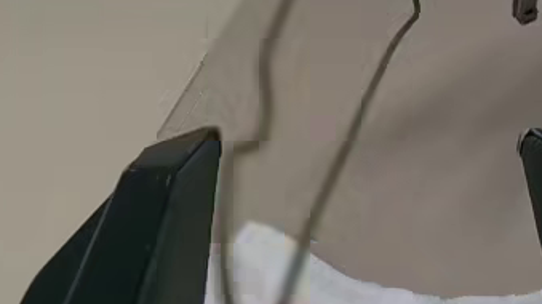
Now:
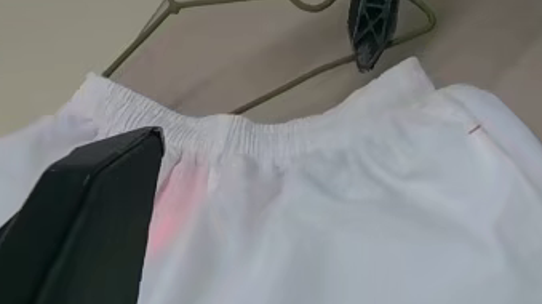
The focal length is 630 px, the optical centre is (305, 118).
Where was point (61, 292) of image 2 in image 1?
on the gripper
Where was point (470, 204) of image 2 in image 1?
out of view
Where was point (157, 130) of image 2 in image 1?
on the gripper
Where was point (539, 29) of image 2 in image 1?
out of view
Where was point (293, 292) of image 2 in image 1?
out of view
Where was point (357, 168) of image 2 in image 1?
out of view
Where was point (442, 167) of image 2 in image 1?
out of view
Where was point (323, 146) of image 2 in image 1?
out of view
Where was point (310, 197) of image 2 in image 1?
out of view
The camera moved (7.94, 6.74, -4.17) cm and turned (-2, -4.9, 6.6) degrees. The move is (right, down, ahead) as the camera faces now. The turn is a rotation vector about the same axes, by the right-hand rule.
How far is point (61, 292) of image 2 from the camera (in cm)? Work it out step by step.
Match in image 1: it moves with the camera, so can't triangulate
Depth by eye ≈ 6.5 cm
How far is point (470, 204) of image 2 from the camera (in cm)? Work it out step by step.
Match in image 1: out of view, so can't triangulate
Depth by eye ≈ 30.8 cm
